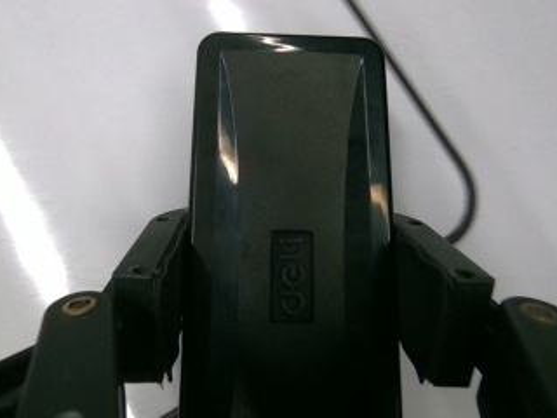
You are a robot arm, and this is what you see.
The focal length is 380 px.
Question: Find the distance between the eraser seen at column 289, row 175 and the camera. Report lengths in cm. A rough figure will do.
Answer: Around 8 cm.

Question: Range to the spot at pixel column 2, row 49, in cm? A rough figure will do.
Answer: Around 12 cm.

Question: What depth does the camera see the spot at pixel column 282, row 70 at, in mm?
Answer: Around 90 mm.

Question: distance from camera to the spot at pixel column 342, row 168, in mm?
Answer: Around 86 mm.

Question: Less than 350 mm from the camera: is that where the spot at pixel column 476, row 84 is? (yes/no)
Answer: Yes.

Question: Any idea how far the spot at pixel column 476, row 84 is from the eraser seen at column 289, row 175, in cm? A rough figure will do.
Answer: Around 10 cm.

